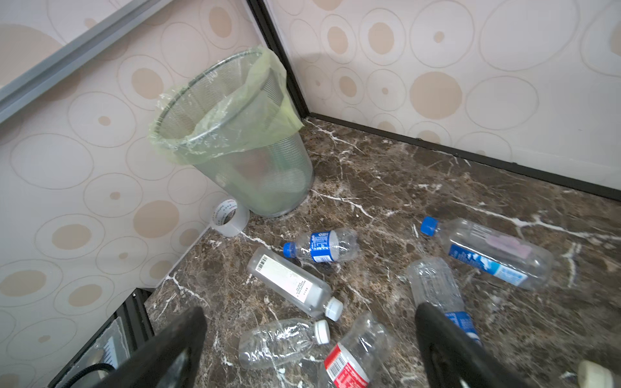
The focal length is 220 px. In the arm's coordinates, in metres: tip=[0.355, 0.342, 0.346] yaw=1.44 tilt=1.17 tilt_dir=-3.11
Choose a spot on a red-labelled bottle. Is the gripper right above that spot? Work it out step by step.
Red-labelled bottle: pixel (353, 356)
Spot straight below the gripper: (381, 357)
Error right in the picture: about -0.037 m
Error up in the picture: about 0.001 m
Picture right, in the arm's axes = (cos(yaw), sin(yaw)) = (cos(1.44), sin(1.44)) = (0.130, 0.991)
Picture up, in the arm's axes = (-sin(yaw), cos(yaw)) = (-0.991, 0.130)
Move = error right * picture right + error up * picture up = -0.037 * (0.130, 0.991) + 0.001 * (-0.991, 0.130) = (-0.006, -0.037) m
Target = tip + move = (0.355, 0.342) + (-0.006, -0.037) = (0.349, 0.305) m
Distance to move = sqrt((-0.006)^2 + (-0.037)^2) = 0.037 m
Lined up (within 0.02 m)? 0.037 >= 0.02, so no
